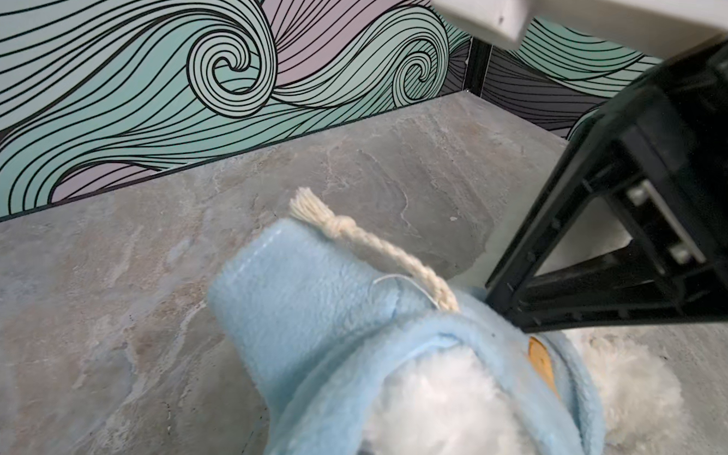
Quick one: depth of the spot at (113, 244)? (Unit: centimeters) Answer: 37.8
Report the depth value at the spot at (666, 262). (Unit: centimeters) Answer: 9.8
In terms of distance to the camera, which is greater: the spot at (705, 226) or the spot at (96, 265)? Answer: spot at (96, 265)
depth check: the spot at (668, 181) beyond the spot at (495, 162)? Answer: no
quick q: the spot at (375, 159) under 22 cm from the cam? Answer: no
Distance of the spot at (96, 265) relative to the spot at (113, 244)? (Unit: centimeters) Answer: 2.8
